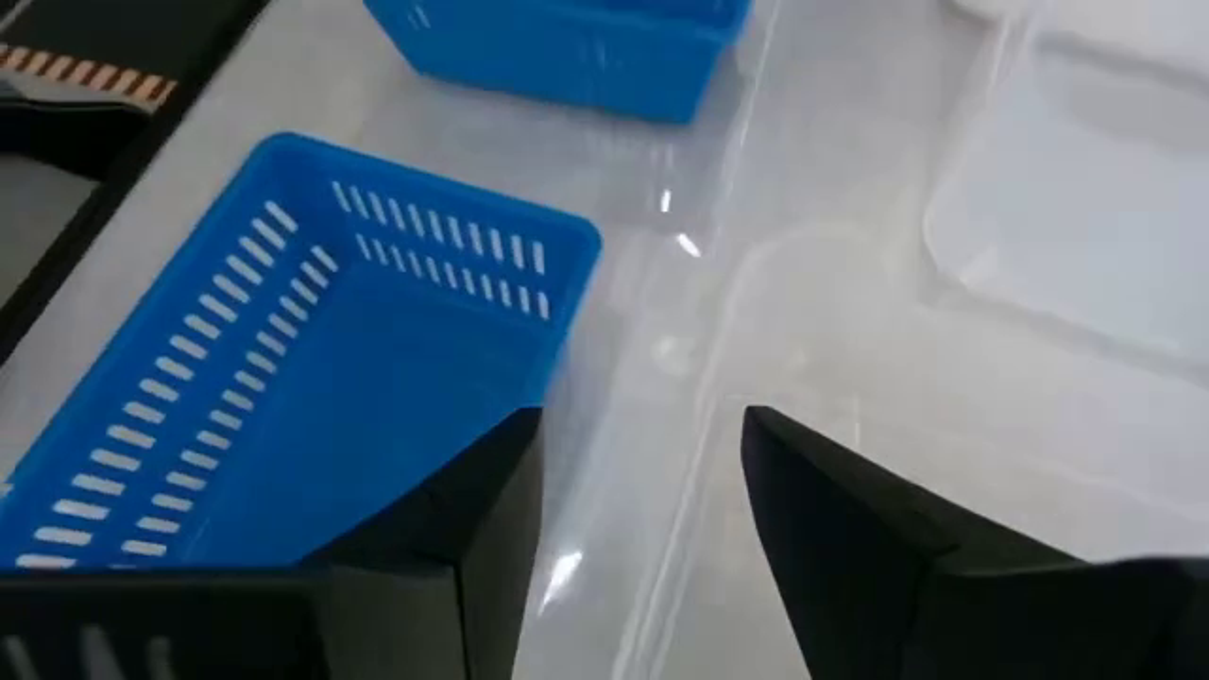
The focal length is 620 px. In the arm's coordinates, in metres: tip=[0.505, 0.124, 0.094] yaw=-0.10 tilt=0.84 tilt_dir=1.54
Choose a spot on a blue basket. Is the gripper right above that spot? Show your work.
Blue basket: pixel (342, 333)
Going straight down, the gripper lands at: (657, 536)
Error right in the image ≈ -0.112 m
Error up in the image ≈ 0.071 m
Image right, in the arm's axes = (cos(yaw), sin(yaw)) = (cos(-0.10), sin(-0.10)) = (0.995, -0.100)
Image up, in the arm's axes = (-sin(yaw), cos(yaw)) = (0.100, 0.995)
Move = error right · image right + error up · image up = -0.112 · (0.995, -0.100) + 0.071 · (0.100, 0.995) = (-0.104, 0.082) m
Target = tip + move = (0.505, 0.124) + (-0.104, 0.082) = (0.401, 0.206) m
Distance to move = √((-0.104)² + 0.082²) = 0.132 m
Lined up (within 0.02 m)? 0.132 ≥ 0.02, so no
